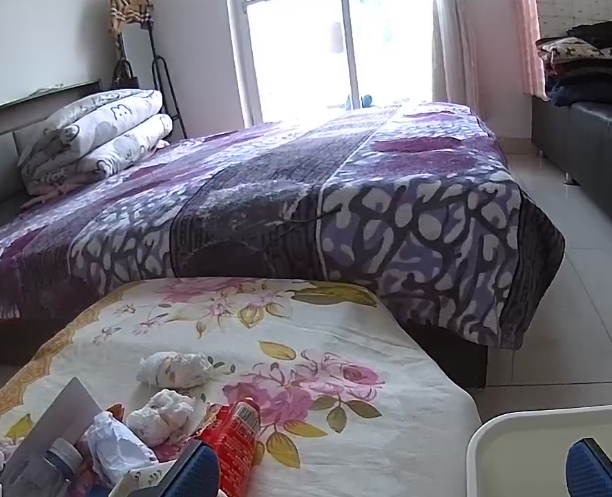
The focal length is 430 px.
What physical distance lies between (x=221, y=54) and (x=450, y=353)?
2633 mm

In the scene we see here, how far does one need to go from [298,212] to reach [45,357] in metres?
0.439

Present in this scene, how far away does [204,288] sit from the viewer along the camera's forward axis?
611 mm

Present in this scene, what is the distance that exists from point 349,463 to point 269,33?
9.259 ft

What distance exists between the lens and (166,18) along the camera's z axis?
2611mm

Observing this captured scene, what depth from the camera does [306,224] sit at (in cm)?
61.5

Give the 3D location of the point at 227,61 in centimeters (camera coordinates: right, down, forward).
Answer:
(-57.1, -126.8, 265.9)

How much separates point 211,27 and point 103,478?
2902 millimetres

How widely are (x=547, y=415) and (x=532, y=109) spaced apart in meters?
2.371

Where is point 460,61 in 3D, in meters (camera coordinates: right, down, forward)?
(0.807, -1.103, 2.163)

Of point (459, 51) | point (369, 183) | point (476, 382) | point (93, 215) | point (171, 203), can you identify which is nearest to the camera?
point (369, 183)

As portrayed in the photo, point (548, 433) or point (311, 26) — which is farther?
point (311, 26)

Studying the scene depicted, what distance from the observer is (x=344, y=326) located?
1.516 feet

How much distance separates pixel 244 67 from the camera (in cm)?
268.7

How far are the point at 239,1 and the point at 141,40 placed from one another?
696 mm

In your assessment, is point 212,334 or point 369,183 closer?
point 212,334

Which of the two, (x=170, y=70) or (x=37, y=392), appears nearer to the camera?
(x=37, y=392)

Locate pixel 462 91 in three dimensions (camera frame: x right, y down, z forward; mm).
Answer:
(839, -936, 2223)

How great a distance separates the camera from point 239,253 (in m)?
0.652

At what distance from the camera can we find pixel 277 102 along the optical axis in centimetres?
278.2

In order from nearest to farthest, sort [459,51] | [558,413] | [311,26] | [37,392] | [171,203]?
[558,413] < [37,392] < [171,203] < [459,51] < [311,26]

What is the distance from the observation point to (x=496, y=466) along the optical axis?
27.5 centimetres

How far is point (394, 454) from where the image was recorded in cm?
27.9
